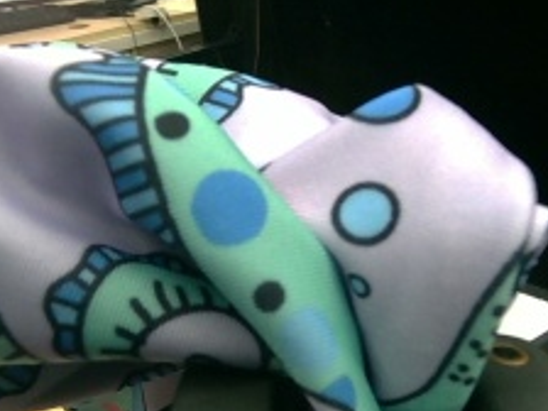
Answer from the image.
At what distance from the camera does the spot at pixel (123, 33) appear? 1579 mm
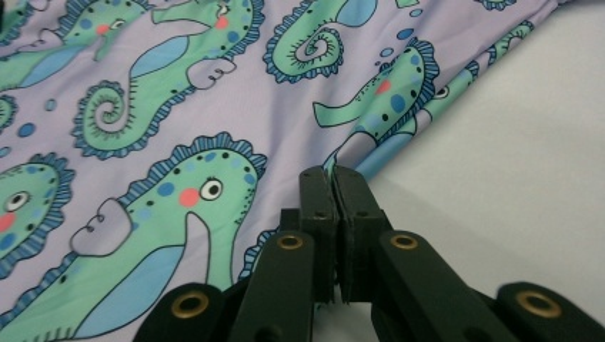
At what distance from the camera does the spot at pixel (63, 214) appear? 120 mm
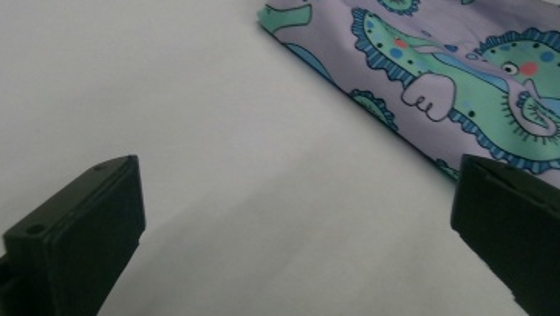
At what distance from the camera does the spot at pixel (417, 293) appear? 130 mm
